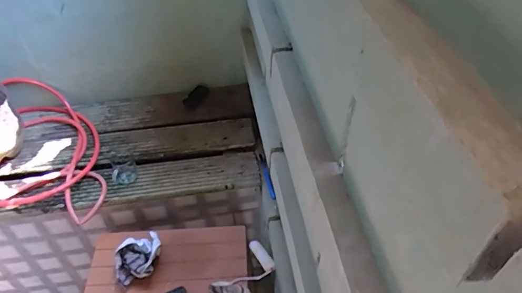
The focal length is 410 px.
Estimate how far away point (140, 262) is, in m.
1.125
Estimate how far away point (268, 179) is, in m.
1.308
